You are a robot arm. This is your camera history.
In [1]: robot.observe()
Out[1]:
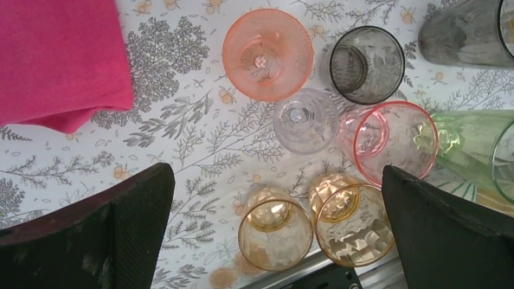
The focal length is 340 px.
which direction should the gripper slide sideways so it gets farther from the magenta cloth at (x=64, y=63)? right
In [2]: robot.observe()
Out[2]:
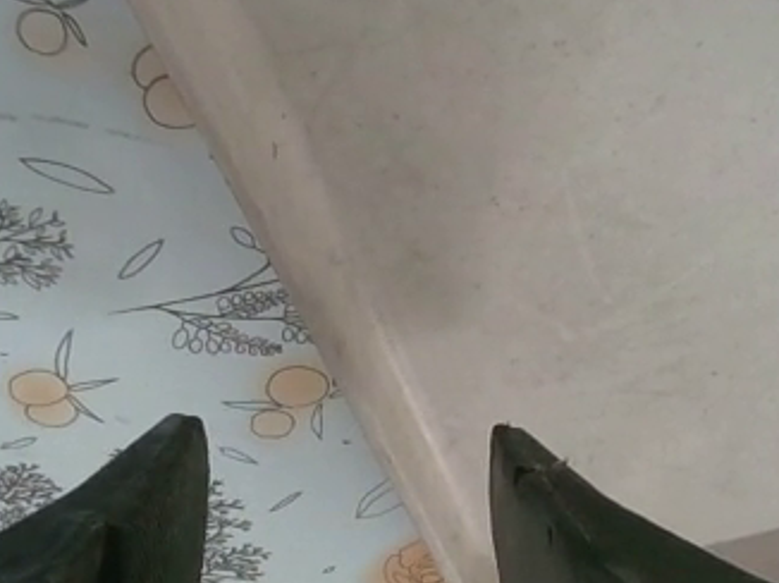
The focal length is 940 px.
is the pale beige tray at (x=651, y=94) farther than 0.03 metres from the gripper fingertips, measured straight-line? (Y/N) Y
